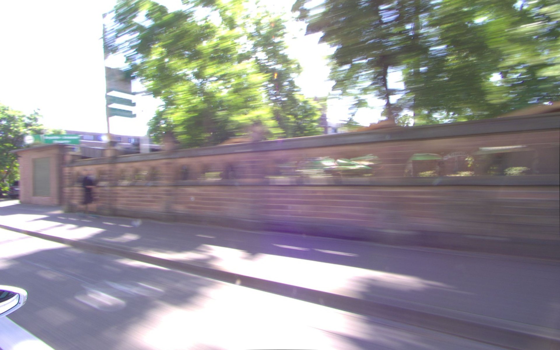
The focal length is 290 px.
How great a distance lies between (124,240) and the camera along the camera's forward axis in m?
7.13

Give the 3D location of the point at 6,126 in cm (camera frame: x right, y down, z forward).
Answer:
(-2387, -449, 2496)

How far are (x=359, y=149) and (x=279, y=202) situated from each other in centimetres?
229

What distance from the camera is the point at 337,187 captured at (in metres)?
6.34

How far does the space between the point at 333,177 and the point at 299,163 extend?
2.97ft

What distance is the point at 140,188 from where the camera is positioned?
33.5ft

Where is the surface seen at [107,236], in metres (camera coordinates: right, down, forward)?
(-4.63, 1.45, 7.68)

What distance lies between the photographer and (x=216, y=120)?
12181mm

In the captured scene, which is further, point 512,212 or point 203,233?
point 203,233

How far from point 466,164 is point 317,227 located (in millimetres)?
3128

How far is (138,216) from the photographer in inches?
404

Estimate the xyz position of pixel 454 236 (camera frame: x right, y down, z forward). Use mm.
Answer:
(3115, 960, 5116)

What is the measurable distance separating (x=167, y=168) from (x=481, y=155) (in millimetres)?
8384

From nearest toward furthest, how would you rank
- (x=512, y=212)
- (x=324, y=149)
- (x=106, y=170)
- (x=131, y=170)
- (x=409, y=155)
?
1. (x=512, y=212)
2. (x=409, y=155)
3. (x=324, y=149)
4. (x=131, y=170)
5. (x=106, y=170)

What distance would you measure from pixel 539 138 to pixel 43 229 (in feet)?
41.8

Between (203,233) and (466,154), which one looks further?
(203,233)

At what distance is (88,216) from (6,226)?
7.91ft

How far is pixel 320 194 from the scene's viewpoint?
6556mm

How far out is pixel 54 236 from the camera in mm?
8008

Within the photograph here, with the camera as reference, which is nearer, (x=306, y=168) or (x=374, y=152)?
(x=374, y=152)

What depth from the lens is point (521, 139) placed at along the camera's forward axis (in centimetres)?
471

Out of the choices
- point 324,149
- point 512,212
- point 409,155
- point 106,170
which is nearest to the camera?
point 512,212

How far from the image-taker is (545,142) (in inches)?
179
